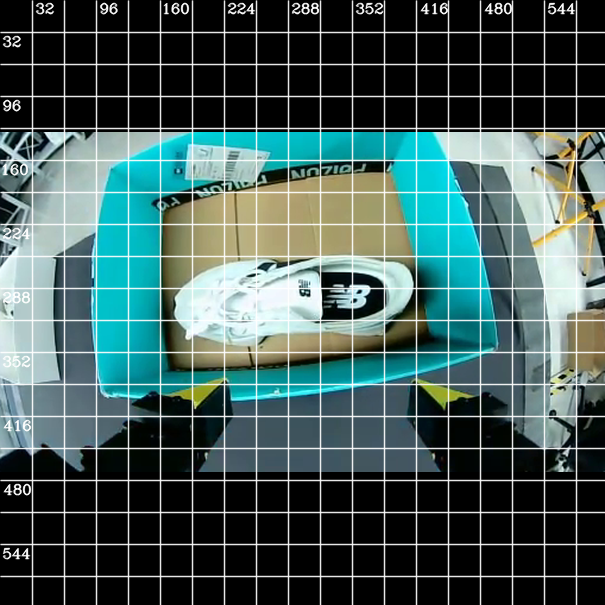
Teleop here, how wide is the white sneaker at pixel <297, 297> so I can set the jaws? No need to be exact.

Roughly 0.07 meters.

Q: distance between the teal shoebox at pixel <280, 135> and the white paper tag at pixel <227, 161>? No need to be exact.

Roughly 0.08 meters.

